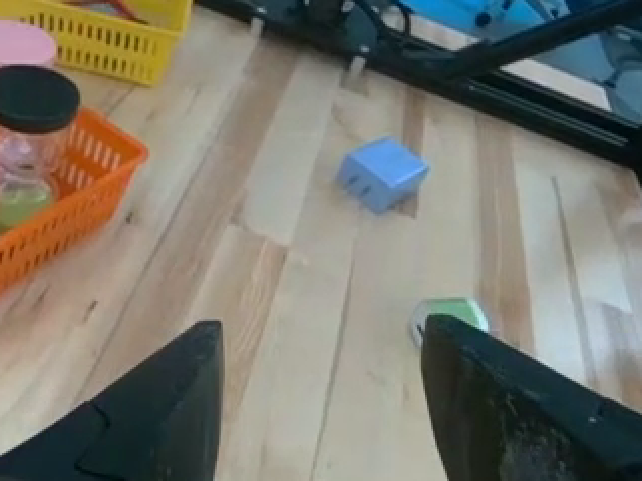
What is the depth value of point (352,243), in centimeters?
That's 45.9 cm.
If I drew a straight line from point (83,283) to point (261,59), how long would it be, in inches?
Somewhere around 12.9 in.
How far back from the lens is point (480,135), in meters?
Approximately 0.636 m.
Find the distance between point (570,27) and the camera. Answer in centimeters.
The camera is 60.7 cm from point (570,27).
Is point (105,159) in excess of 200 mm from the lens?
Yes
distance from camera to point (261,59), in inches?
23.9 in from the camera.
